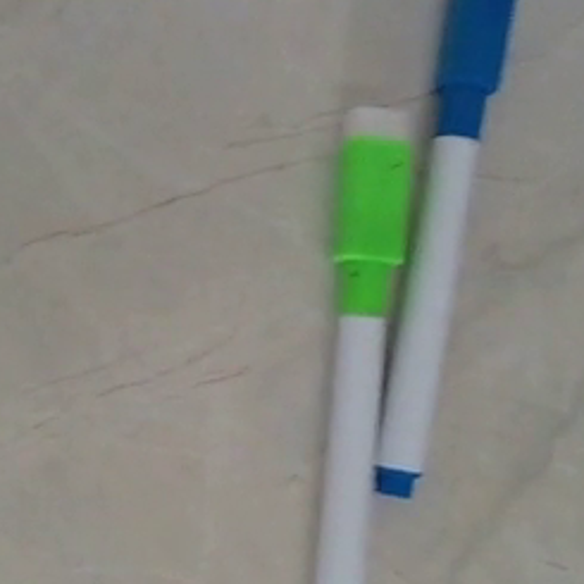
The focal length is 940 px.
1. In a coordinate system for this image where y increases upward, would the blue-capped pen at 432,303 get a lower y value than the green cap at 370,213?
A) yes B) no
A)
2. Exchanging the blue cap at 477,22 with the green-capped pen at 349,470, does the blue cap at 477,22 travel toward the image's right or left side?
A) right B) left
B)
3. Swinging the camera left or right would put the blue cap at 477,22 closer to the centre of view. Which is it?
A) left B) right
B)
